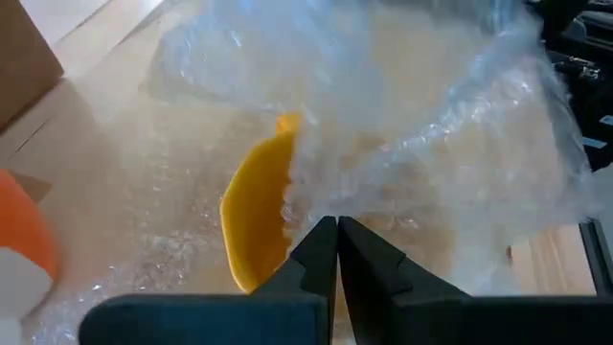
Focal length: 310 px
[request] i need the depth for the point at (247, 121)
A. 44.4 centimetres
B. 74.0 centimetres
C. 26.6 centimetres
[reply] C
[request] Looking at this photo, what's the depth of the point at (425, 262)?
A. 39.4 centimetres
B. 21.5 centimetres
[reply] B
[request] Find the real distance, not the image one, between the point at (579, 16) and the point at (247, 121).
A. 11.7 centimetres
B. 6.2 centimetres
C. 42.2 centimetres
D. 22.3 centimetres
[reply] C
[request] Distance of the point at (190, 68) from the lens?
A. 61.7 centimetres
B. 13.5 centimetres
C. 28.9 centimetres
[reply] C
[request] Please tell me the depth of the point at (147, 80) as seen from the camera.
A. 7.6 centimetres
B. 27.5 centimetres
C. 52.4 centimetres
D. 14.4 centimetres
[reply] B
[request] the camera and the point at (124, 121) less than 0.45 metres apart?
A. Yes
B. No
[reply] A
